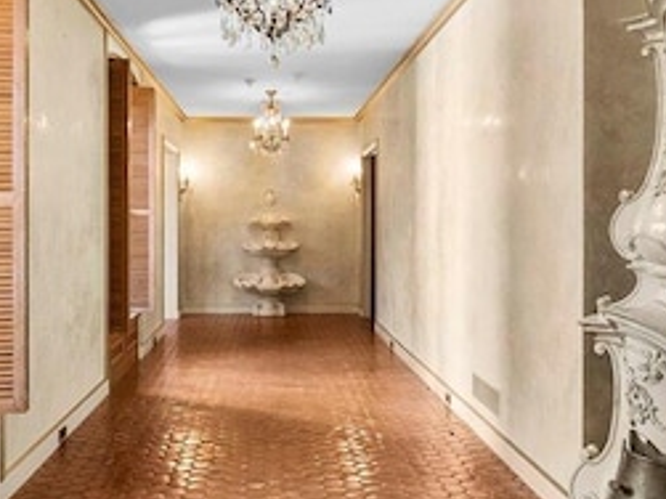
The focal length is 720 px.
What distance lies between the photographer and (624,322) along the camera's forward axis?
253cm

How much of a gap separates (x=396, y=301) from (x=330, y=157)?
165 inches

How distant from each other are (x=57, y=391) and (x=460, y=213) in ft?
10.1

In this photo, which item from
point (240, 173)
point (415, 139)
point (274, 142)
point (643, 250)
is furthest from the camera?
point (240, 173)

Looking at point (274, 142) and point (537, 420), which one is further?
point (274, 142)

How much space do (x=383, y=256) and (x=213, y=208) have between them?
3615 millimetres

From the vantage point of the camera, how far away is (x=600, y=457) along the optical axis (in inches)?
109

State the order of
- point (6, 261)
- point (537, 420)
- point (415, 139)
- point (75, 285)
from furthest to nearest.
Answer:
point (415, 139) > point (75, 285) > point (537, 420) > point (6, 261)

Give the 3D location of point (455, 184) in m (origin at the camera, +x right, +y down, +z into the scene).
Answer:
(0.91, -0.51, 5.54)

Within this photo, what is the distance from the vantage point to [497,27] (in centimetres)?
447

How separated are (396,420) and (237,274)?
666cm

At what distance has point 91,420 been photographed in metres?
5.05

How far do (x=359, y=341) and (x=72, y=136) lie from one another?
5013mm

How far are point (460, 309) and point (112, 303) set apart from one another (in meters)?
2.79

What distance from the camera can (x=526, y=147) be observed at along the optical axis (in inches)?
159

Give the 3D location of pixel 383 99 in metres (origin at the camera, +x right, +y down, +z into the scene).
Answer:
(0.59, -1.87, 8.88)

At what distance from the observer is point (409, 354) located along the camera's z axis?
7.36 meters

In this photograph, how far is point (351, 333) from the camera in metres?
9.48

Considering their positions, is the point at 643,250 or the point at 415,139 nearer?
the point at 643,250

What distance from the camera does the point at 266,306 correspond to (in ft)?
37.5

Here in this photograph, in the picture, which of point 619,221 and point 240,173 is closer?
point 619,221

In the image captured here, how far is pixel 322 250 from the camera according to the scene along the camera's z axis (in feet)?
38.3

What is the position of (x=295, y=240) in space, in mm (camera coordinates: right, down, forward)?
(-640, -167, 11552)
